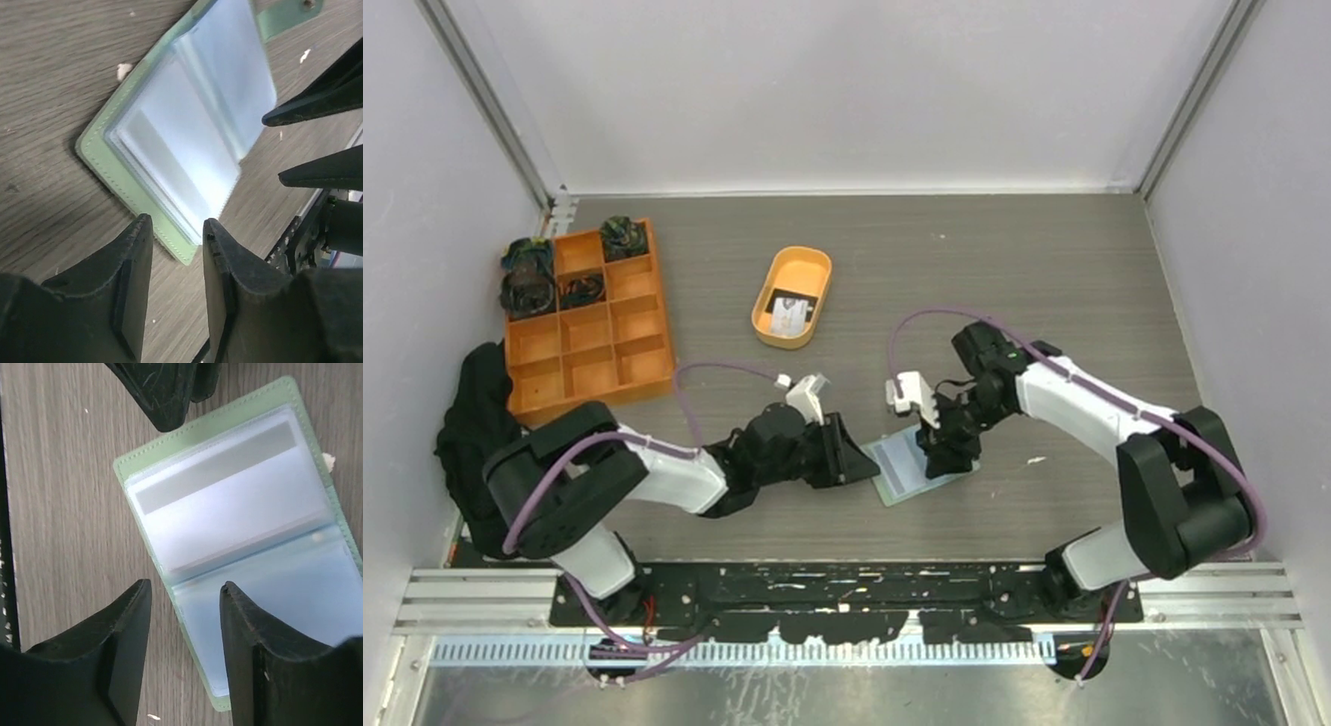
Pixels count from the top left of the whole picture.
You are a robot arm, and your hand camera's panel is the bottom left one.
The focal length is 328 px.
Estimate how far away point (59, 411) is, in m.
0.19
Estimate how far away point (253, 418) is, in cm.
16.5
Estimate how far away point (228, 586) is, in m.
0.13
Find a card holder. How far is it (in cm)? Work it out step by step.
Pixel: (243, 514)
Opposite edges: (163, 582), (340, 508)
Span in the image = √((340 − 163)² + (582 − 508)²) = 192 px
True span ≈ 10.1 cm
Distance from the camera = focal length × true span / span in the image = 328 × 10.1 / 192 = 17.3 cm
